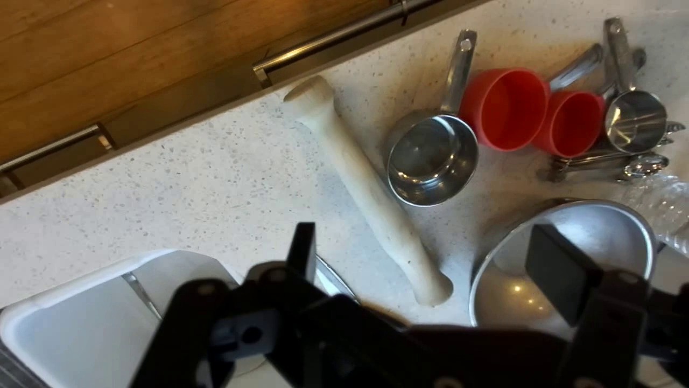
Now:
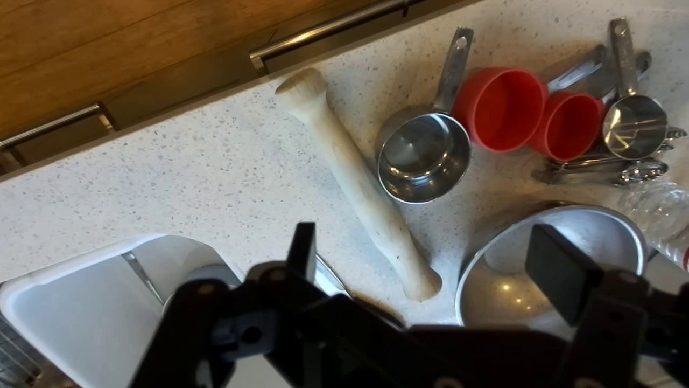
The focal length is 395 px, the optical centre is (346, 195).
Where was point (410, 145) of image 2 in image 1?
[416, 149]
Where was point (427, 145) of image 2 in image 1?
[433, 148]
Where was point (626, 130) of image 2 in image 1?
[627, 125]
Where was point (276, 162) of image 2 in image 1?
[284, 171]
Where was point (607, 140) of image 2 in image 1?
[609, 135]
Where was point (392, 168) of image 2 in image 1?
[399, 173]
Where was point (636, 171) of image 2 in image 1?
[638, 166]
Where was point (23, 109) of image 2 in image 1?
[15, 136]
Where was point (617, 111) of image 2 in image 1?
[616, 107]
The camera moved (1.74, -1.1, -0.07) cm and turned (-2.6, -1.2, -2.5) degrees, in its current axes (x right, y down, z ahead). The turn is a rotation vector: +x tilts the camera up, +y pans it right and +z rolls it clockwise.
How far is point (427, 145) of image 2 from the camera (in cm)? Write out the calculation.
Same point in image 1: (433, 148)
Lens distortion: small
Corrected for the turn = (433, 148) rotated by (2.6, 1.2, 2.5) degrees = (445, 134)
Disparity in x = 445 − 427 = 18 px
Pixels from centre = 445 − 346 = 99 px
Depth = (focal length × move right − pixels from centre × move ahead) ÷ disparity = (395 × 1.74 − 99 × (-0.07)) ÷ 18 = (687.3 − (-6.93)) ÷ 18 = 694.23 ÷ 18 = 38.6 cm
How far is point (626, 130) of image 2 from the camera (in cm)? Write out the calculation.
Same point in image 1: (627, 125)
Lens distortion: small
Corrected for the turn = (627, 125) rotated by (2.6, 1.2, 2.5) degrees = (645, 118)
Disparity in x = 645 − 626 = 19 px
Pixels from centre = 645 − 346 = 299 px
Depth = (focal length × move right − pixels from centre × move ahead) ÷ disparity = (395 × 1.74 − 299 × (-0.07)) ÷ 19 = (687.3 − (-20.93)) ÷ 19 = 708.23 ÷ 19 = 37.3 cm
